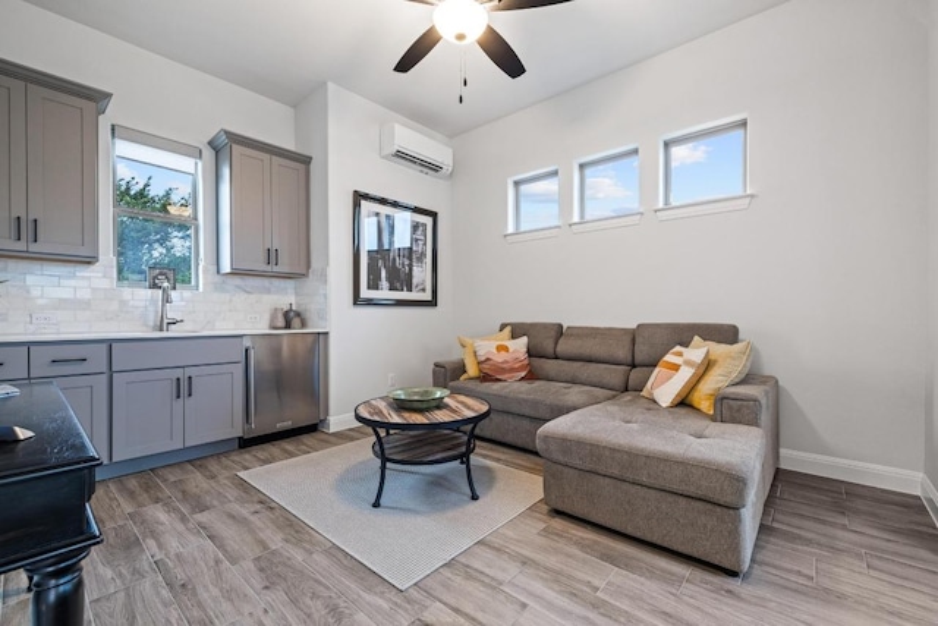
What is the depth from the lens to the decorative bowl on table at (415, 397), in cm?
243.4
